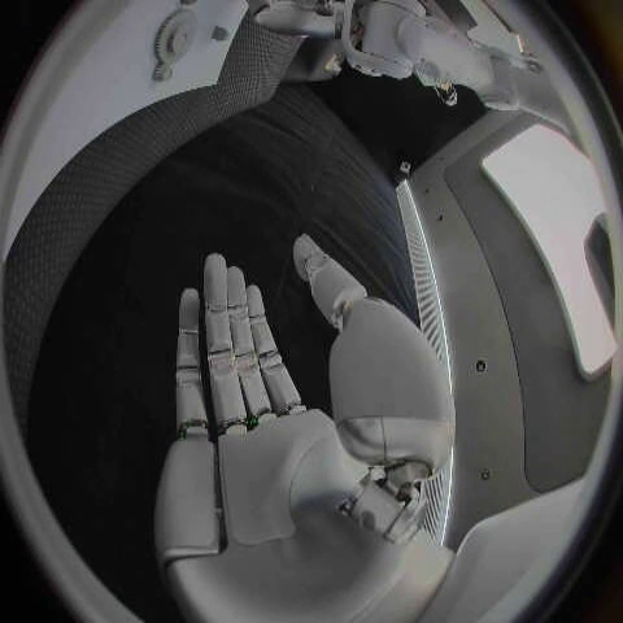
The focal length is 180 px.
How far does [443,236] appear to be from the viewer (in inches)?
66.07

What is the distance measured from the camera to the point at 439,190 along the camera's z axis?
1.83 meters

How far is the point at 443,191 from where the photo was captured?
177.5 centimetres
